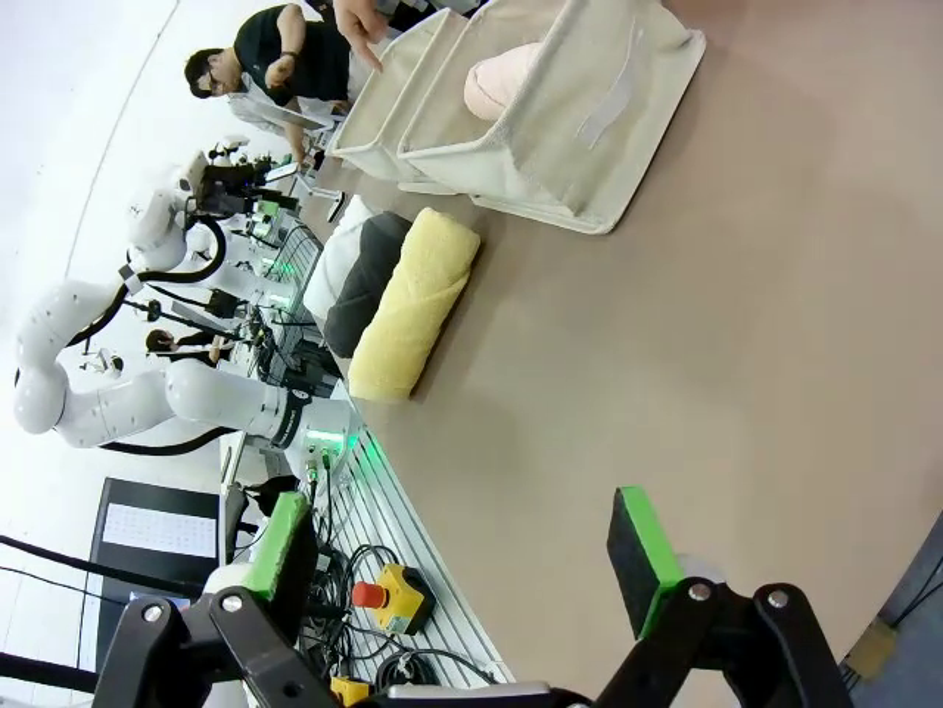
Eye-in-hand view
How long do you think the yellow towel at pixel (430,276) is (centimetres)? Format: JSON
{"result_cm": 21.1}
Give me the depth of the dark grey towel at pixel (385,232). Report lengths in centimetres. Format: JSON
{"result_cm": 68.5}
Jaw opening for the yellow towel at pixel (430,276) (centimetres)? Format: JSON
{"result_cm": 7.2}
